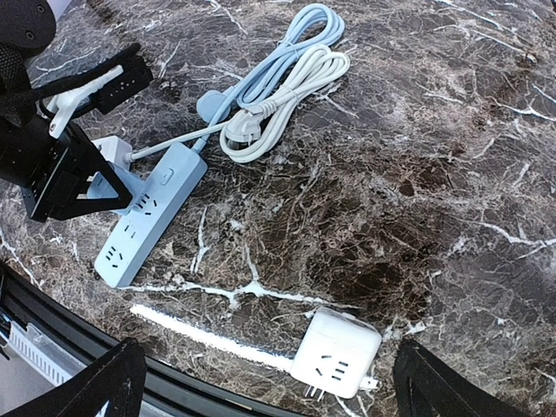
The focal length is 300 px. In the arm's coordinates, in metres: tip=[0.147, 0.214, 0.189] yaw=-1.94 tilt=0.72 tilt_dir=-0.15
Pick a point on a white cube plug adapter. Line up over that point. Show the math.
White cube plug adapter: pixel (340, 345)
Going straight down, the gripper lands at: (307, 312)
Gap right in the image ≈ 0.029 m
Gap up in the image ≈ -0.021 m
Image right, in the arm's axes = (cos(yaw), sin(yaw)) = (cos(-1.94), sin(-1.94)) = (-0.361, -0.933)
Image up, in the arm's axes = (-sin(yaw), cos(yaw)) = (0.933, -0.361)
Move = gap right × image right + gap up × image up = 0.029 × (-0.361, -0.933) + (-0.021) × (0.933, -0.361) = (-0.030, -0.019) m
New position = tip + move = (0.147, 0.214) + (-0.030, -0.019) = (0.117, 0.195) m
Distance to move = √((-0.030)² + (-0.019)²) = 0.036 m
Lined up before moving (within 0.02 m)? 0.036 ≥ 0.02, so no
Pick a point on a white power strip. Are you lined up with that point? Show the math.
White power strip: pixel (180, 169)
Going straight down, the gripper lands at: (307, 312)
Gap right in the image ≈ -0.124 m
Gap up in the image ≈ 0.141 m
Image right, in the arm's axes = (cos(yaw), sin(yaw)) = (cos(-1.94), sin(-1.94)) = (-0.361, -0.933)
Image up, in the arm's axes = (-sin(yaw), cos(yaw)) = (0.933, -0.361)
Move = gap right × image right + gap up × image up = -0.124 × (-0.361, -0.933) + 0.141 × (0.933, -0.361) = (0.176, 0.065) m
New position = tip + move = (0.147, 0.214) + (0.176, 0.065) = (0.323, 0.279) m
Distance to move = √(0.176² + 0.065²) = 0.188 m
Lined up (within 0.02 m)? 0.188 ≥ 0.02, so no
